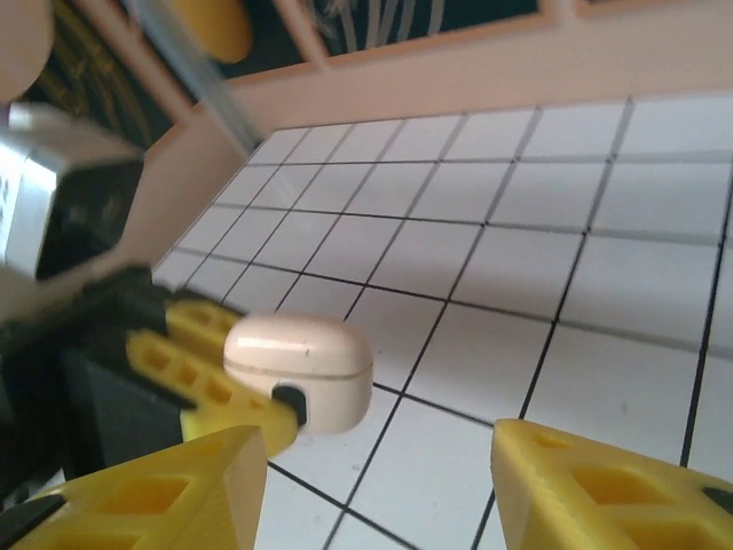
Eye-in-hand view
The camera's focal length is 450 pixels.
A ruler laid along the tiny pale pinkish-cream wireless earbud would read about 0.05 meters.
The tiny pale pinkish-cream wireless earbud is approximately 0.03 meters in width.
